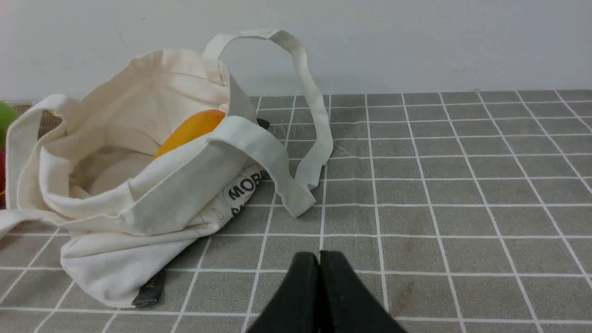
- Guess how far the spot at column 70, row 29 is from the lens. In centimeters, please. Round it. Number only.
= 57
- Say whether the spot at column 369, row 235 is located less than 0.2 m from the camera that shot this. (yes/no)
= No
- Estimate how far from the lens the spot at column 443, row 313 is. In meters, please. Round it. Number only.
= 0.29
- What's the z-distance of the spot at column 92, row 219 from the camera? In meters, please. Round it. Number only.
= 0.32
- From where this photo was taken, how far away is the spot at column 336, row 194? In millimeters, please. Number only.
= 409
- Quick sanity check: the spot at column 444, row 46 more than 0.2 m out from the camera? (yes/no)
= Yes
